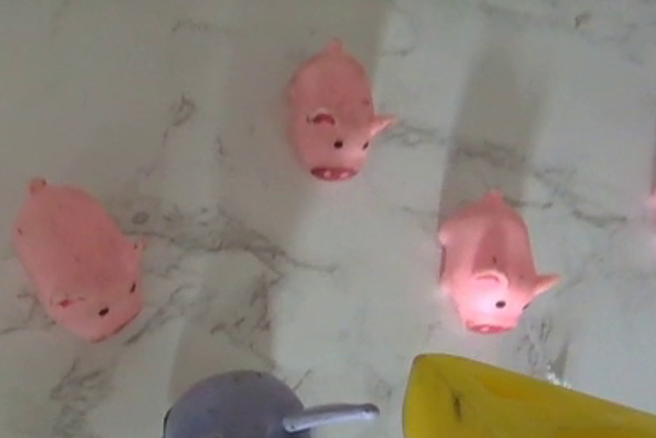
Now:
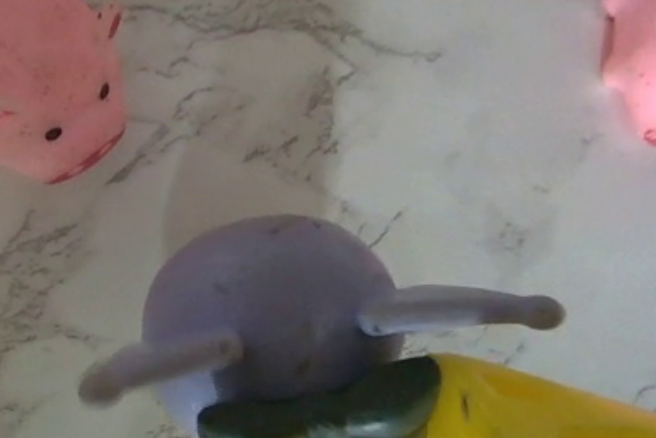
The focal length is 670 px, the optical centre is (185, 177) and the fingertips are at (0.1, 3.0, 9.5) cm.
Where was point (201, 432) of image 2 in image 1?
out of view
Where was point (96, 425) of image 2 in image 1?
out of view
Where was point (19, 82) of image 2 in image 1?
[88, 282]
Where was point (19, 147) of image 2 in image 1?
[82, 319]
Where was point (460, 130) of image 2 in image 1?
[348, 317]
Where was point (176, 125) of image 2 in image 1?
[169, 308]
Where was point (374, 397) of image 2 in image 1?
out of view
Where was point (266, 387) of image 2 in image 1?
out of view
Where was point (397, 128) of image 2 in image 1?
[308, 315]
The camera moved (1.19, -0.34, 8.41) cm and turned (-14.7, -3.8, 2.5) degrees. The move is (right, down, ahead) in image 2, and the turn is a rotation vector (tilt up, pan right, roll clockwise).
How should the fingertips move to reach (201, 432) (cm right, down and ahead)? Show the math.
In image 1: out of view, so can't triangulate
Depth ≈ 8.1 cm
Right of the camera = (x - centre x) × depth / focal length = (201 - 185) × 8.1 / 670 = 0.2 cm
Down from the camera = (y - centre y) × depth / focal length = (432 - 177) × 8.1 / 670 = 3.1 cm
Offset = (right, down, depth) - fingertips = (0.2, 3.1, 8.1) - (0.1, 3.0, 9.5) = (0.1, 0.1, -1.4) cm
Between the fingers? yes
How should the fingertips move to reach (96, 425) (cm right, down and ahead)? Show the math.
In image 1: out of view, so can't triangulate
Depth ≈ 12.4 cm
Right of the camera = (x - centre x) × depth / focal length = (96 - 185) × 12.4 / 670 = -1.6 cm
Down from the camera = (y - centre y) × depth / focal length = (425 - 177) × 12.4 / 670 = 4.6 cm
Offset = (right, down, depth) - fingertips = (-1.6, 4.6, 12.4) - (0.1, 3.0, 9.5) = (-1.7, 1.6, 2.9) cm
Between the fingers? no
